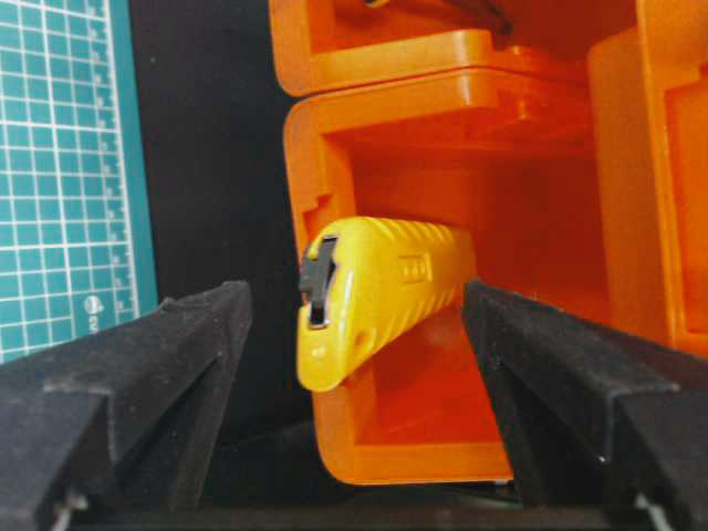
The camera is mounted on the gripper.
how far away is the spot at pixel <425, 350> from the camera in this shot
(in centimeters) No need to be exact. The camera is 27 cm from the spot at pixel <425, 350>.
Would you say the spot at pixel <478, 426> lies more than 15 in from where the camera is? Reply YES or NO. NO.
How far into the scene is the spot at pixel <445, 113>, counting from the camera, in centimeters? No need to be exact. The depth is 19 cm.
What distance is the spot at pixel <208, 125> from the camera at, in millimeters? Maybe 347 mm.
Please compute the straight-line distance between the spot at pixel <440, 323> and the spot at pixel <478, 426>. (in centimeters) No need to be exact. The distance is about 7 cm.
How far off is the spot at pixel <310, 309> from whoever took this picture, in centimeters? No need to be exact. 16 cm, roughly.
